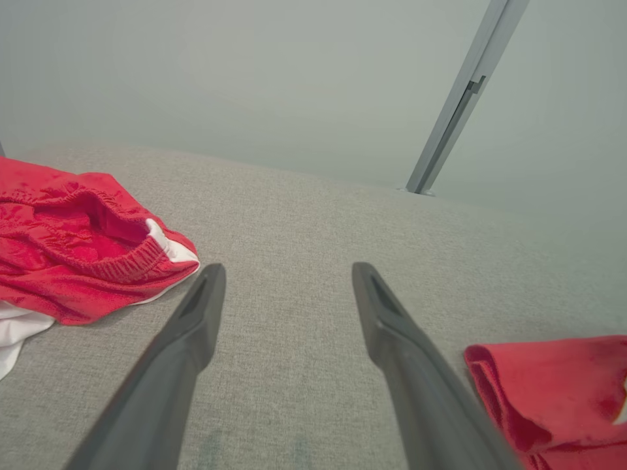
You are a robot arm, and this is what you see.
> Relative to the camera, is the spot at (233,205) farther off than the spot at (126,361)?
yes
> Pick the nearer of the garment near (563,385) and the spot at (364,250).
The garment near (563,385).
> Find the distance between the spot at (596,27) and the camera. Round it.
The camera is 61 centimeters from the spot at (596,27).
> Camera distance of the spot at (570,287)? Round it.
35 centimeters from the camera.
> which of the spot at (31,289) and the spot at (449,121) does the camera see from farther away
I think the spot at (449,121).
